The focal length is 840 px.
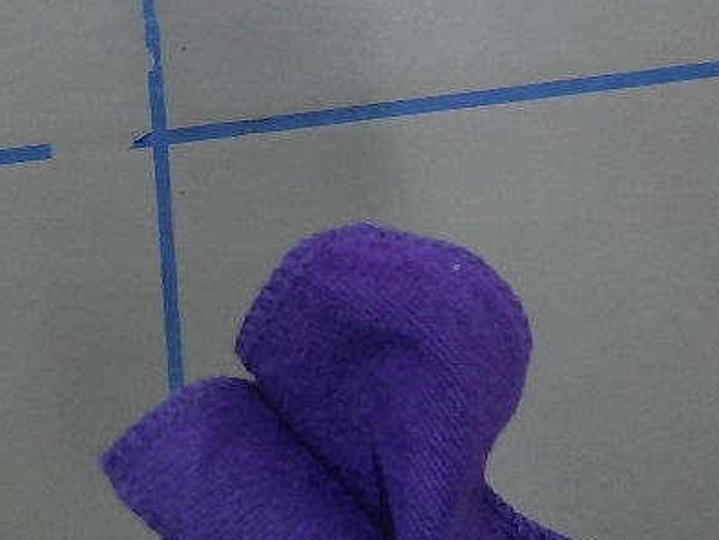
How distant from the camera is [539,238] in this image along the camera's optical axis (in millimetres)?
525

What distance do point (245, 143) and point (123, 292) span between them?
0.123m

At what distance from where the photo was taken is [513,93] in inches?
20.88

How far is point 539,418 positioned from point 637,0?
0.886 ft

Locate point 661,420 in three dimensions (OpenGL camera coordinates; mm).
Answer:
(181, -90, -515)

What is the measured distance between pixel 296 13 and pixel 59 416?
0.977ft

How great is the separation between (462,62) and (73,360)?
31.1cm

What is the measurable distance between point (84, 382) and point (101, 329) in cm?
3.4

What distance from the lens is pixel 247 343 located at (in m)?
0.210

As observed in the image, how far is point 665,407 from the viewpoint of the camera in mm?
515

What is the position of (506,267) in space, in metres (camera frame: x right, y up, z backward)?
(0.091, 0.002, -0.525)

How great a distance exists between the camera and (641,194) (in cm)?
52.3

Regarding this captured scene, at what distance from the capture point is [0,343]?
539 millimetres

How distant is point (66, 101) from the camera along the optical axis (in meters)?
0.545

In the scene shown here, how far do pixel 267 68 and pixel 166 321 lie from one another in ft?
0.573

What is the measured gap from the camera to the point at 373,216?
1.743 feet

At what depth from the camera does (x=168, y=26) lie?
544mm

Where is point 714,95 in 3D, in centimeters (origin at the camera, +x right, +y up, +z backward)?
(22.2, 10.9, -52.4)
